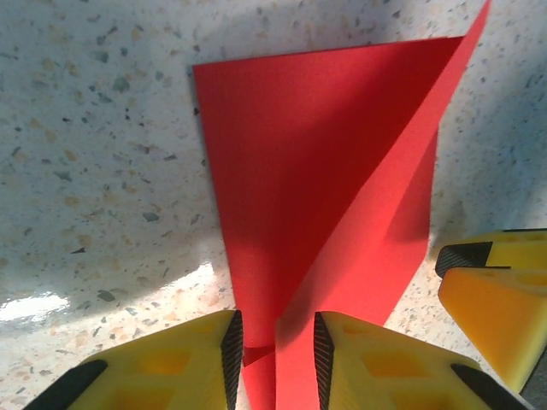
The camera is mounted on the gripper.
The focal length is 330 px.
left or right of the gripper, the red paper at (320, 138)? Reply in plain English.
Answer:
Right, as far as I can tell.
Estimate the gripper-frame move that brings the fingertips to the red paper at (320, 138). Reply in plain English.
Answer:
You'd move 1.3 cm right, 4.2 cm up and 4.0 cm forward.
